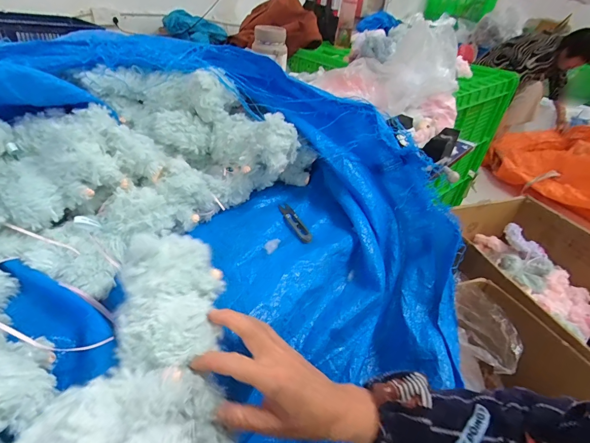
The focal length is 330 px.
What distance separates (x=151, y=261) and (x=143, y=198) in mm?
128

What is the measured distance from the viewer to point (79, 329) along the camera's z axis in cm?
33.1

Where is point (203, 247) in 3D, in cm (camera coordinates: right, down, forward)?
(-10.5, 3.0, 37.6)

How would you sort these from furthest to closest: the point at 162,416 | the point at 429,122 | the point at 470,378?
the point at 429,122, the point at 470,378, the point at 162,416

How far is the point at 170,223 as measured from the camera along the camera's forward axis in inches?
17.45

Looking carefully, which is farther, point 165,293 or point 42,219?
point 42,219

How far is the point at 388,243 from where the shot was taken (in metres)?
0.548

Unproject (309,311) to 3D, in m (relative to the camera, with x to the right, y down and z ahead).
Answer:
(0.020, 0.124, 0.454)

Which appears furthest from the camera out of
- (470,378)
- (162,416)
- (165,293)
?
(470,378)

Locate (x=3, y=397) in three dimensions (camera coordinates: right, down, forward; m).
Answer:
(-0.205, 0.124, 0.231)

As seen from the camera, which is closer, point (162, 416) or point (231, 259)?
point (162, 416)

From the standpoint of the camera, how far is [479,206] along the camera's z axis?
119.7cm

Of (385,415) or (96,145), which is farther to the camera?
(96,145)

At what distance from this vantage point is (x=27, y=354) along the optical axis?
275mm

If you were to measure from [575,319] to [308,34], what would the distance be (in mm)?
1269

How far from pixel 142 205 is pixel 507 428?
1.480ft

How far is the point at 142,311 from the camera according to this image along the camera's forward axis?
293 millimetres

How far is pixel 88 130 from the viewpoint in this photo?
40.4 centimetres

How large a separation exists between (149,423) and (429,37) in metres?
0.928

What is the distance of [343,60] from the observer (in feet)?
3.606

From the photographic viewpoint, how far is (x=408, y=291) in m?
0.545

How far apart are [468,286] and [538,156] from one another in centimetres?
176.2

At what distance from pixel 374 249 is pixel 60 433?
40.6cm
